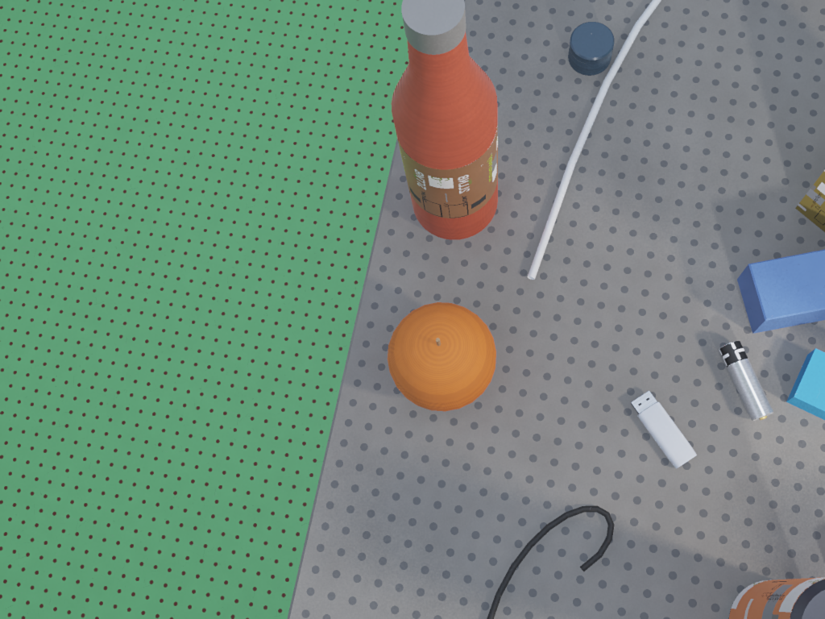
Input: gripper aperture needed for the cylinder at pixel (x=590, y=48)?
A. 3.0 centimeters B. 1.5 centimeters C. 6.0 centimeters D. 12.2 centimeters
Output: A. 3.0 centimeters
